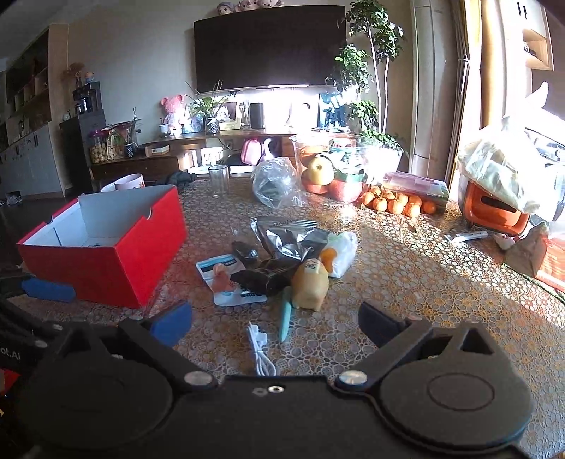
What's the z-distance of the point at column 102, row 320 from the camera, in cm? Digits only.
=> 31.4
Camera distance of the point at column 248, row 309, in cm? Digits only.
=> 34.0
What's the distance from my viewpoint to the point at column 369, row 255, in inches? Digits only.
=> 17.2
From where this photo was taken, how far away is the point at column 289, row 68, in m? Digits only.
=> 1.651
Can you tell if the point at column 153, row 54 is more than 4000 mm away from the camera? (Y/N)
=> N.
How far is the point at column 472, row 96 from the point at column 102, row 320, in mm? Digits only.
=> 1831
